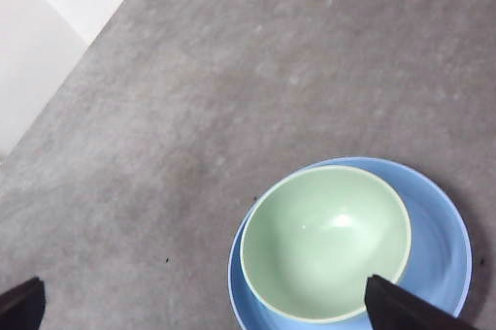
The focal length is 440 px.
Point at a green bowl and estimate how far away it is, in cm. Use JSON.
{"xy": [329, 227], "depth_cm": 40.9}
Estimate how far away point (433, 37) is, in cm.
46.5
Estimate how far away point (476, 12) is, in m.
0.454
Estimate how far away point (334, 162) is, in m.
0.428
